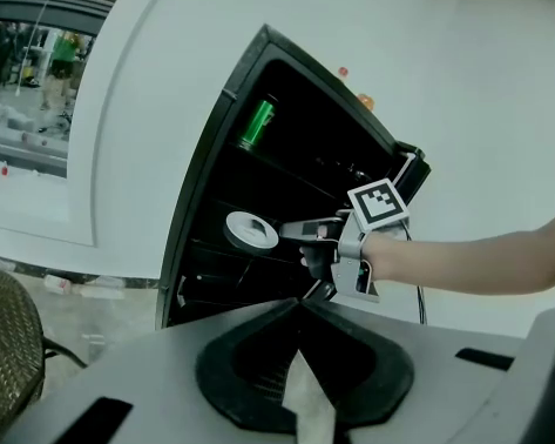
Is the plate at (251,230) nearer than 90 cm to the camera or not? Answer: yes
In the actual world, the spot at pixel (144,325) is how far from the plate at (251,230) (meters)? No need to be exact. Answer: 0.69 m
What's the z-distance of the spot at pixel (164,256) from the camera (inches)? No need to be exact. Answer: 12 in
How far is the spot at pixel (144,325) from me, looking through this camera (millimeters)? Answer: 610 mm
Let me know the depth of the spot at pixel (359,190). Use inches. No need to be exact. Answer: 9 in
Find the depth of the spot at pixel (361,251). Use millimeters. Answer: 210 mm
